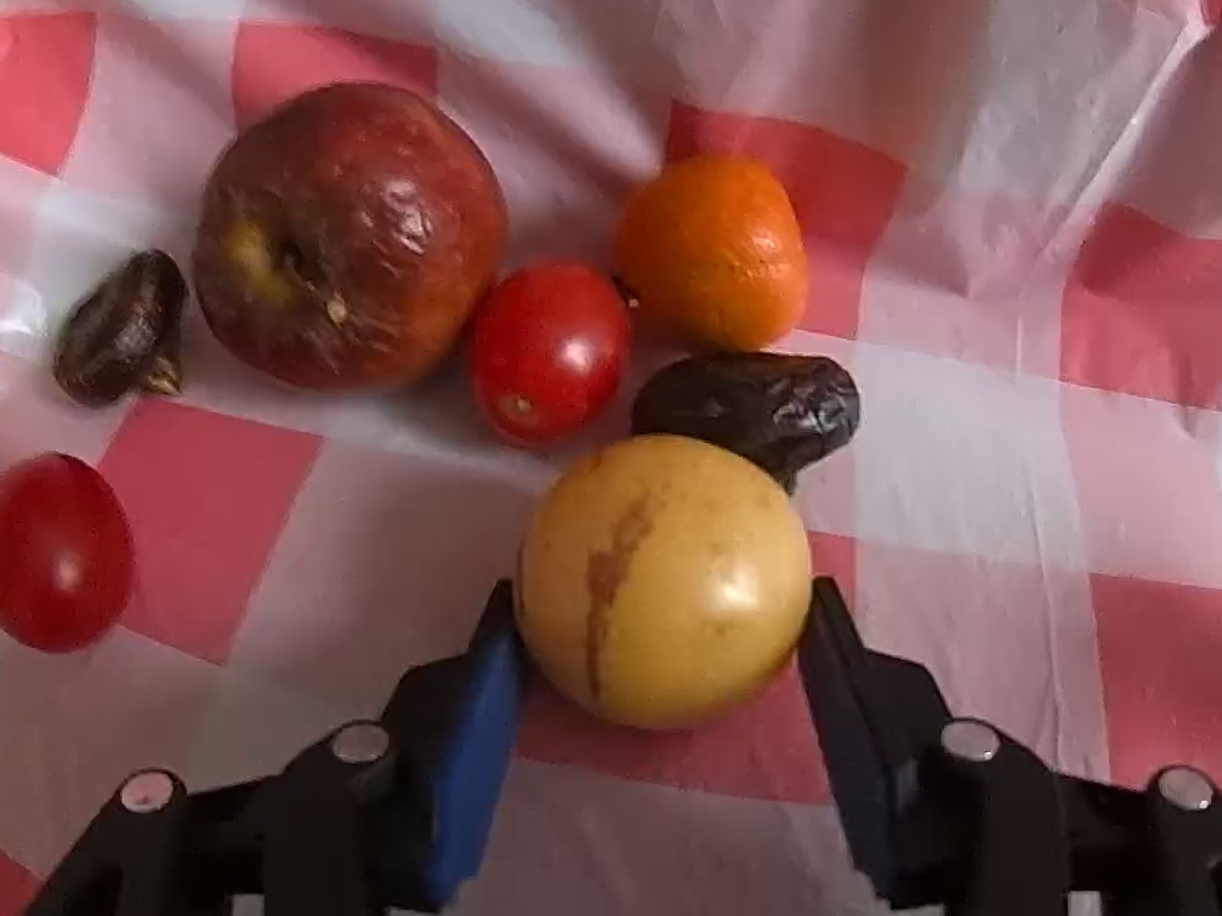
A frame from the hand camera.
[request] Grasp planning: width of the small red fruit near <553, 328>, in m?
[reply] approx. 0.031 m
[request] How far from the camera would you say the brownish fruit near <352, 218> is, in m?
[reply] approx. 0.119 m
